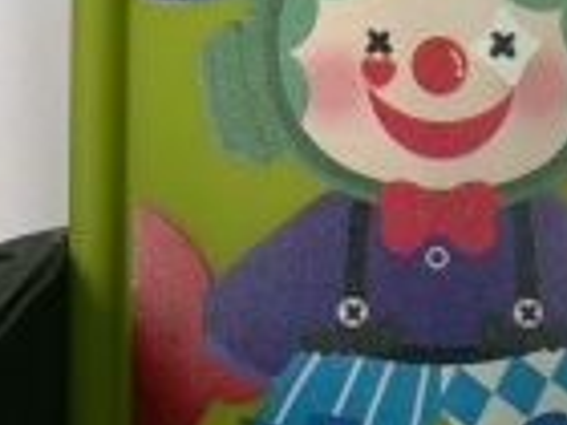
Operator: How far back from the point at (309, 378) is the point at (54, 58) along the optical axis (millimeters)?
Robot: roughly 100 mm
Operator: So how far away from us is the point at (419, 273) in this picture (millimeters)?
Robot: roughly 77 mm
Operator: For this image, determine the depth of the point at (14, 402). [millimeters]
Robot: roughly 71 mm
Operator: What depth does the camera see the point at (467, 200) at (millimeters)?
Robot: roughly 77 mm
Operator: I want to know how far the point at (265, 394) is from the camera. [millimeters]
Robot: roughly 77 mm
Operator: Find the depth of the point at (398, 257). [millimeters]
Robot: roughly 77 mm
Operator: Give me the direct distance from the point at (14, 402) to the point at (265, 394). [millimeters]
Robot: roughly 21 mm
